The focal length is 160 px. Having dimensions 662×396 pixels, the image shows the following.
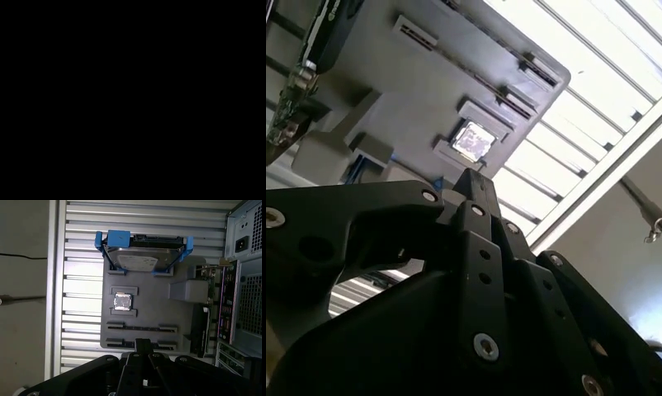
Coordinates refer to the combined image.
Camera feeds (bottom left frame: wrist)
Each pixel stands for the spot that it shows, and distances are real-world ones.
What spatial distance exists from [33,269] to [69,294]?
1.001 m

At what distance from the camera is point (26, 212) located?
114.0 centimetres

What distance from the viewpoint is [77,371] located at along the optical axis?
94 mm

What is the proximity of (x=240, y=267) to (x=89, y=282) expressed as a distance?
0.292 metres

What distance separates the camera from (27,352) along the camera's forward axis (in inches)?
46.34

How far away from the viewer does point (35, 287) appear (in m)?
1.160

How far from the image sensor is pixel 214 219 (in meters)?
0.340

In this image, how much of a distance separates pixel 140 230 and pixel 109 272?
121 millimetres

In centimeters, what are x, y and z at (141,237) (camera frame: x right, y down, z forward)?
(1.3, -7.6, 19.5)

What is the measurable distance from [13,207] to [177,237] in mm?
1425

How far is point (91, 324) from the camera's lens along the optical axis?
35.6cm

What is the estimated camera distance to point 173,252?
8.03 inches

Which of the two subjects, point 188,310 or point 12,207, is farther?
point 12,207

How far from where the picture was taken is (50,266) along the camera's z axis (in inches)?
13.63

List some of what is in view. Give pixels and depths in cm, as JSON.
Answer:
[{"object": "small silver chip", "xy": [122, 301], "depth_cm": 33.3}, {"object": "hard drive", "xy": [136, 261], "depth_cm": 25.1}, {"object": "ram", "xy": [141, 327], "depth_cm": 34.6}]

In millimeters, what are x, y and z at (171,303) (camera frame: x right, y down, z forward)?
(84, 8, 343)

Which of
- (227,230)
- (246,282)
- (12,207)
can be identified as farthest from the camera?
(12,207)

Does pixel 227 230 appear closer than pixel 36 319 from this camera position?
Yes
